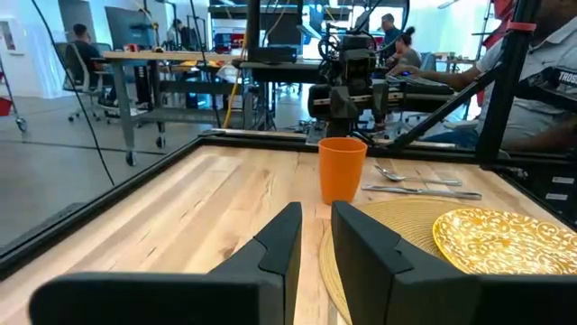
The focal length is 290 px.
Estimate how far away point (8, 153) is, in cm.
299.5
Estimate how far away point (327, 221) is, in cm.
44.6
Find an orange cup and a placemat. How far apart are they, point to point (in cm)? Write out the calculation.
Orange cup: pixel (339, 158), depth ≈ 44.7 cm
Placemat: pixel (407, 215), depth ≈ 46.8 cm
Gap across the image ≈ 14.6 cm
Depth gap = 46.8 − 44.7 = 2.1 cm
Straight-line distance = √(gap across the image² + depth gap²) = √(14.6² + 2.1²) = 14.8 cm
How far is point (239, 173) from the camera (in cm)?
61.7
